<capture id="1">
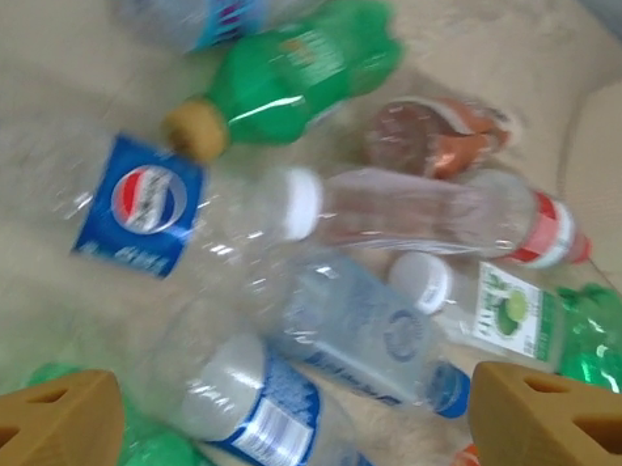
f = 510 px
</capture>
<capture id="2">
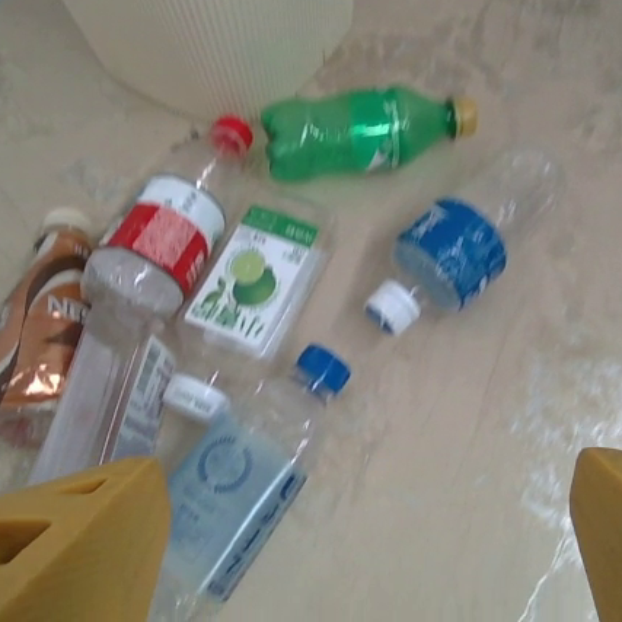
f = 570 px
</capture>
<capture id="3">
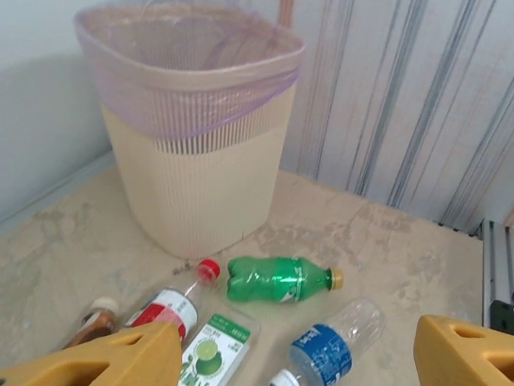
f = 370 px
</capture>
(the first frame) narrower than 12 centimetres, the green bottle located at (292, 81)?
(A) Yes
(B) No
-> A
